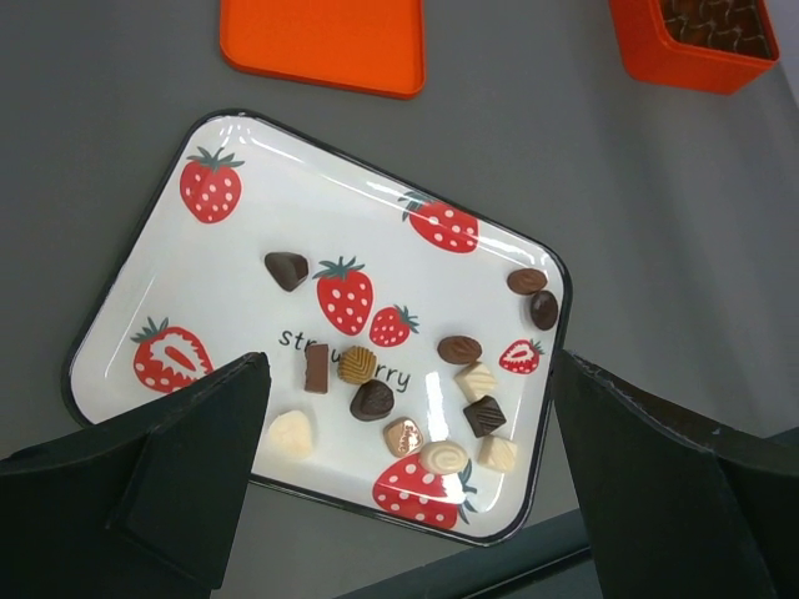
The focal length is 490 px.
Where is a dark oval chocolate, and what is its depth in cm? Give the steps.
Location: (542, 302)
Opposite edges: (544, 291), (544, 330)
Apparent size = 330 - 291 = 39 px
Actual size ~ 3.4 cm
Distance from the camera = focal length * actual size / apparent size = 490 * 3.4 / 39 = 42.7 cm
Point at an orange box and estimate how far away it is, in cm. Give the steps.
Location: (351, 44)
Opposite edges: (221, 49), (423, 49)
Apparent size = 423 - 221 = 202 px
Actual size ~ 18.9 cm
Distance from the camera = focal length * actual size / apparent size = 490 * 18.9 / 202 = 45.8 cm
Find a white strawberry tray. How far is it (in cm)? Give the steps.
Location: (251, 190)
Opposite edges: (280, 487), (389, 176)
Apparent size = sqrt((389 - 280)**2 + (487 - 176)**2) = 330 px
Actual size ~ 26.2 cm
Distance from the camera = focal length * actual size / apparent size = 490 * 26.2 / 330 = 38.9 cm
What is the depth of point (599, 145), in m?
0.527
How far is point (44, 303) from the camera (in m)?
0.327
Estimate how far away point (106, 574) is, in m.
0.073
